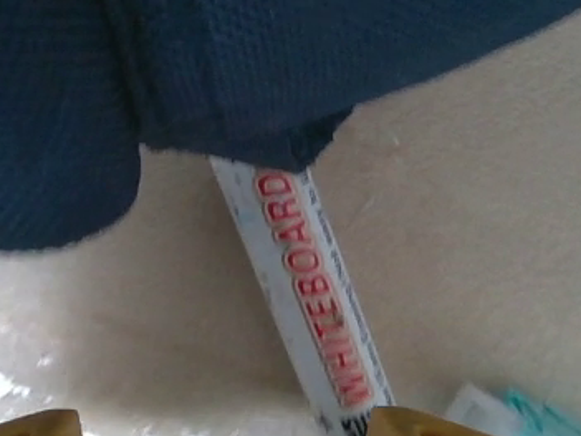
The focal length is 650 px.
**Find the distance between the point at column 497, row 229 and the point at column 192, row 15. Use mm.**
77 mm

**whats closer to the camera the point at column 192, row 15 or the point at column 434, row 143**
the point at column 192, row 15

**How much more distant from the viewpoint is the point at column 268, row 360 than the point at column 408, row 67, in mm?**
51 mm

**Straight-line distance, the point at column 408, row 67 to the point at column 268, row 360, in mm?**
67 mm

